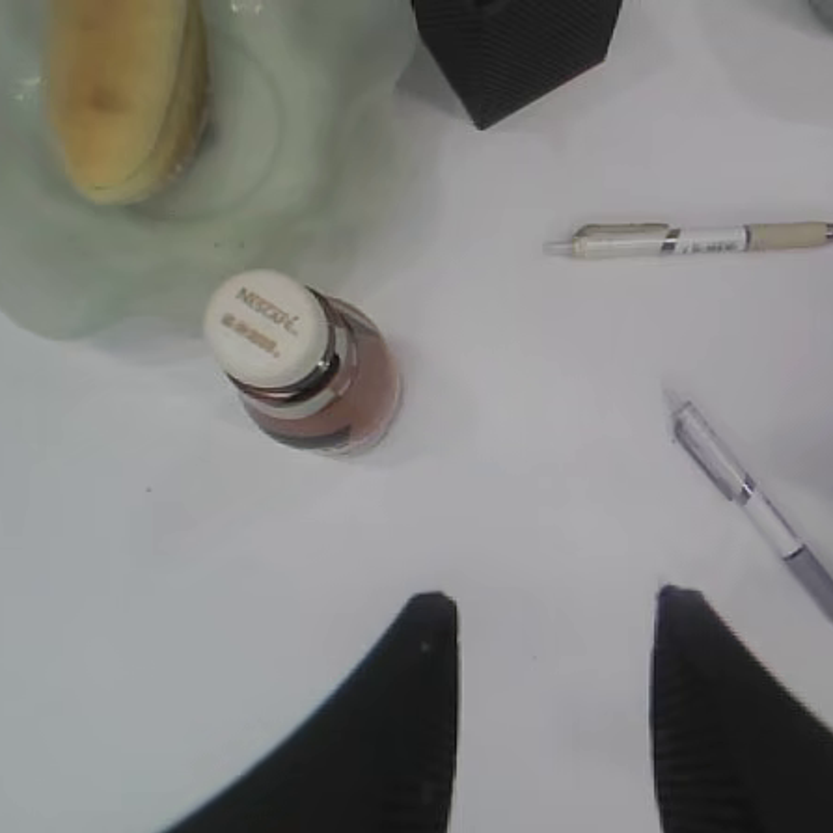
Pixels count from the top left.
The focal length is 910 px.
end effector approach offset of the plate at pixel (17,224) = 28.7 cm
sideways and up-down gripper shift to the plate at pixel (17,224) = left by 22.2 cm / up by 0.9 cm
